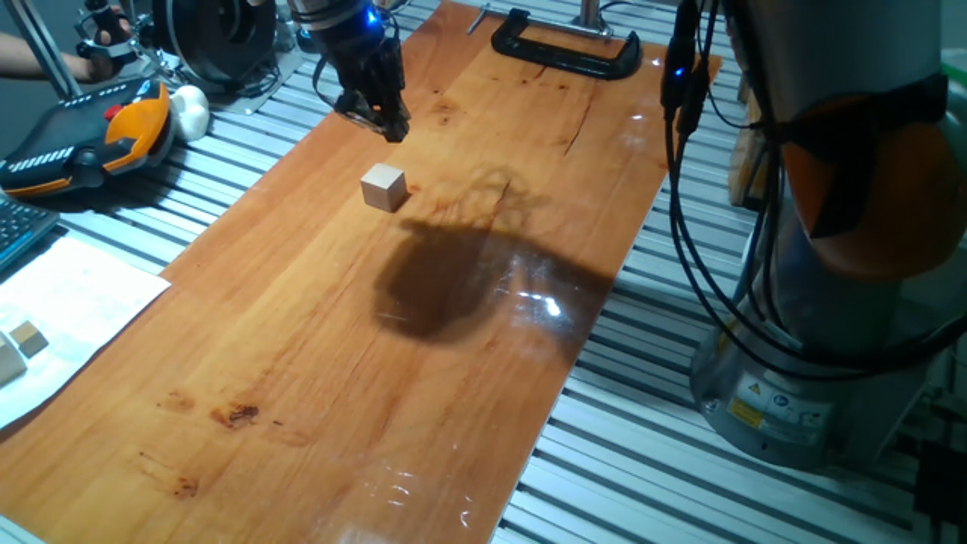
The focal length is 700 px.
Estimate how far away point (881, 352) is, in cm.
65.7
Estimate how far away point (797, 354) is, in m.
0.667
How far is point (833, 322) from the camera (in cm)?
65.3
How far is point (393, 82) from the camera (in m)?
0.807
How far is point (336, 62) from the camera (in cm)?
73.9
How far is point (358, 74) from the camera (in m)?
0.758
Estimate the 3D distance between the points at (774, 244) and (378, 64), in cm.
46.6
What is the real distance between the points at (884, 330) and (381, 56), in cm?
58.6
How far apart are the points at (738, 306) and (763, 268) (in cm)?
4.9
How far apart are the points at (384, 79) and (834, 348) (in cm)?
55.1
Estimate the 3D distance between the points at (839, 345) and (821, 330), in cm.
2.1
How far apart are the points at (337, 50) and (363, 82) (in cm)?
4.9
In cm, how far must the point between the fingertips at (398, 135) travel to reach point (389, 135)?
2.6
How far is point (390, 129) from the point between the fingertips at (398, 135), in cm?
2.8
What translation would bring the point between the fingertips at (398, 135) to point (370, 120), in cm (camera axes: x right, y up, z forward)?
-2.2, 0.3, -7.3
